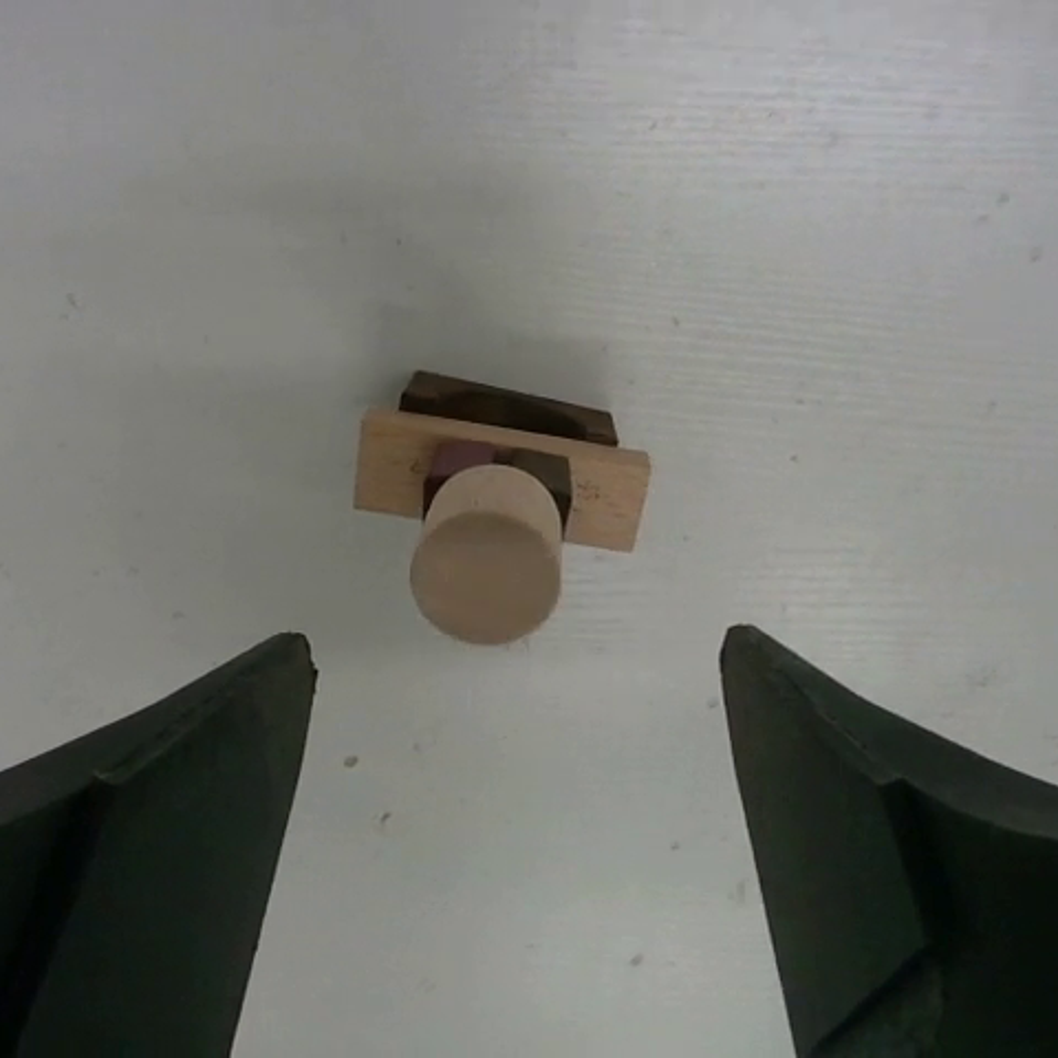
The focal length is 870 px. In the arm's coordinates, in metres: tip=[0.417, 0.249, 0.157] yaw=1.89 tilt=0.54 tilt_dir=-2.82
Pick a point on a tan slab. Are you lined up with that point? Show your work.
Tan slab: pixel (607, 499)
Where the gripper would land: (519, 598)
Error right in the image ~ 0.021 m
Error up in the image ~ 0.000 m
Image right, in the arm's axes = (cos(yaw), sin(yaw)) = (cos(1.89), sin(1.89)) = (-0.314, 0.949)
Image up, in the arm's axes = (-sin(yaw), cos(yaw)) = (-0.949, -0.314)
Move = error right * image right + error up * image up = 0.021 * (-0.314, 0.949) + 0.000 * (-0.949, -0.314) = (-0.007, 0.020) m
Goal = tip + move = (0.417, 0.249) + (-0.007, 0.020) = (0.410, 0.269) m
Distance to move = sqrt((-0.007)**2 + 0.020**2) = 0.021 m
Lined up (within 0.02 m)? 0.021 >= 0.02, so no
